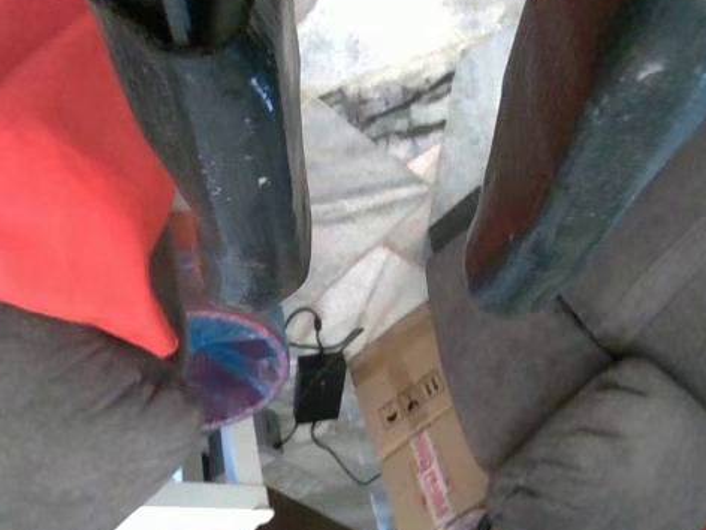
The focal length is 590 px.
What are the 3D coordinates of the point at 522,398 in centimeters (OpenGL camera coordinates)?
(23.0, -18.3, -79.7)

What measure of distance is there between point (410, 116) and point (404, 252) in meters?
0.286

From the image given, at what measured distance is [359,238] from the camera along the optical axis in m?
1.066

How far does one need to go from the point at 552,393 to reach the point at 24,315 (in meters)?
0.634

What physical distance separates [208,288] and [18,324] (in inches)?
13.39

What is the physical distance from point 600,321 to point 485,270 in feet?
2.389

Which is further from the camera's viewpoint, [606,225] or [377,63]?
[377,63]

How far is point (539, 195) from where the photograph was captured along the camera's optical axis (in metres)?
0.071

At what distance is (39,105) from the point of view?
362 mm

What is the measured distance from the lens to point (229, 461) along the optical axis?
40.12 inches

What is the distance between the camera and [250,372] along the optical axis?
877 mm

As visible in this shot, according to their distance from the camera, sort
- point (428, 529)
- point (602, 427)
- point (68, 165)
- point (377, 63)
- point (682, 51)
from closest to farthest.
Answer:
point (682, 51) < point (68, 165) < point (602, 427) < point (377, 63) < point (428, 529)

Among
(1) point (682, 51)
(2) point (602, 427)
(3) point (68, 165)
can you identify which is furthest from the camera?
(2) point (602, 427)

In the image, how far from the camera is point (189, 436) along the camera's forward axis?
1.451 feet

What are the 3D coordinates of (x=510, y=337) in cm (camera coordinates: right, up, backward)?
(22.5, -10.5, -84.5)

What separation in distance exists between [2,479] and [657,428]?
2.194ft

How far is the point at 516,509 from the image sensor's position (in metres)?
0.726

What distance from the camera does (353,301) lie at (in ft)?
3.856

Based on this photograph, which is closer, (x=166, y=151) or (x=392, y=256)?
(x=166, y=151)

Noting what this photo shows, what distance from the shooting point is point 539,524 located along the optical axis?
2.362 ft

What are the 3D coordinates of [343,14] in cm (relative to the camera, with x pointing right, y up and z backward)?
(-1.3, 32.8, -78.7)

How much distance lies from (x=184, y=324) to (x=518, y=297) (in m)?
0.499

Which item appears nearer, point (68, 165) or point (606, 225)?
point (606, 225)
